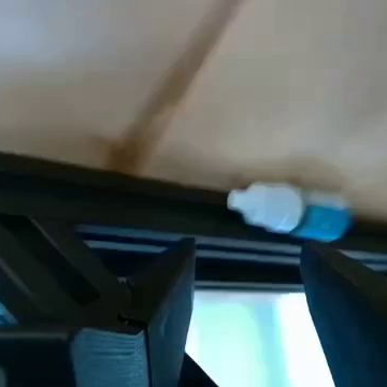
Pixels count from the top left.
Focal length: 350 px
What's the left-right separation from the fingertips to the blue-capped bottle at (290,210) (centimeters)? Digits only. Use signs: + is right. 1.7
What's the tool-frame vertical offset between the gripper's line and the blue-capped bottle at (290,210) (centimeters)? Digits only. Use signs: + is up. 0.3
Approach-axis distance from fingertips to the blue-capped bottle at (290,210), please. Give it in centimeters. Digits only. 3.2
